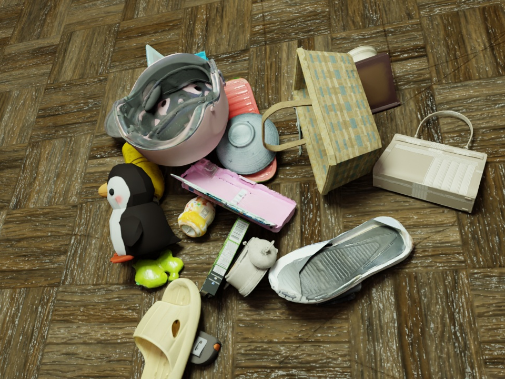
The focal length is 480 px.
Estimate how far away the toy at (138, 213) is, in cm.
95.6
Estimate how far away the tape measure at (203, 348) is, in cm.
85.9
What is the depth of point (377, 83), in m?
0.976
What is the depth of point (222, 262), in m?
0.893
